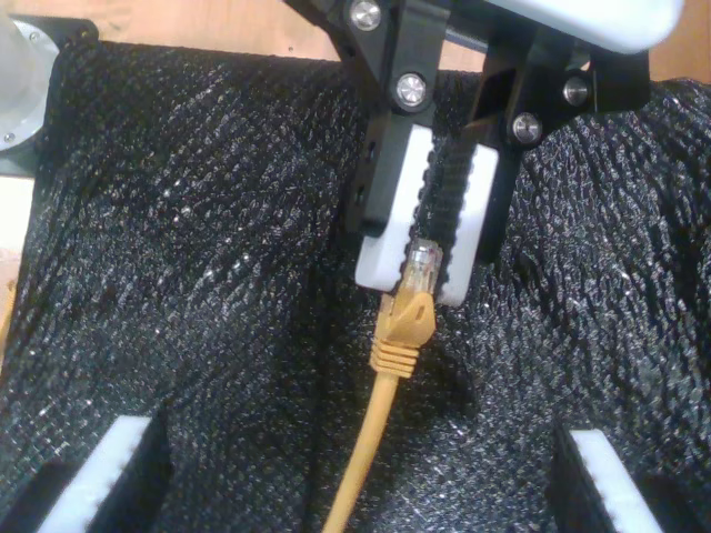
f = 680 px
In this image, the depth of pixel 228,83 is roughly 49.9cm.
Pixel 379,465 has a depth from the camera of 44.9cm.
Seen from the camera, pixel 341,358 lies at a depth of 46.2cm.
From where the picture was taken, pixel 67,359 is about 46.8cm away.
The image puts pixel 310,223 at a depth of 47.9cm.
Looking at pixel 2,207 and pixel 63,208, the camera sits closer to pixel 63,208.
